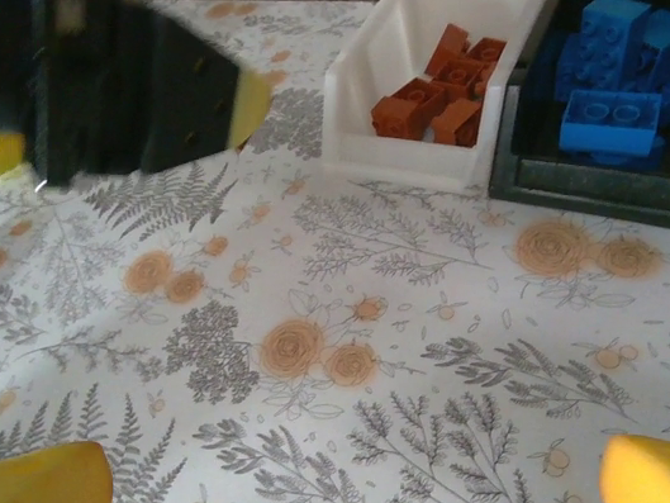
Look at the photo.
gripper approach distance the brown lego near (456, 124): 28 cm
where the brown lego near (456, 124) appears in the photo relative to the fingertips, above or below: above
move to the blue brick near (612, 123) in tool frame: right: 15 cm, up: 3 cm and forward: 22 cm
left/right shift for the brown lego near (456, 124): right: 7 cm
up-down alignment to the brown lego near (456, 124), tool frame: up: 2 cm
